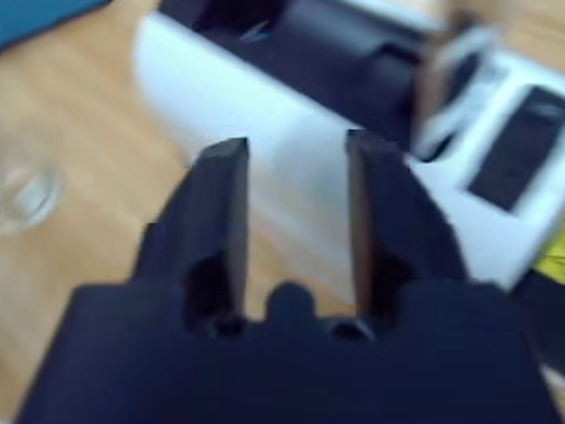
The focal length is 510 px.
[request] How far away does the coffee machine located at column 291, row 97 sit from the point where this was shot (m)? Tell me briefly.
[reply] 0.195 metres from the camera.
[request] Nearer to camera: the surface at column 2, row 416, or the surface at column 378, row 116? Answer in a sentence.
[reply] That would be the surface at column 378, row 116.
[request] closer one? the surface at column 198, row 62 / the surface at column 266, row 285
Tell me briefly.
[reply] the surface at column 198, row 62
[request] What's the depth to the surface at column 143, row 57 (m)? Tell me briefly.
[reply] Maybe 0.227 metres.
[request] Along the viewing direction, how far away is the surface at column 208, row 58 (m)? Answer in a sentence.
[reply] The camera is 0.210 metres from the surface at column 208, row 58.
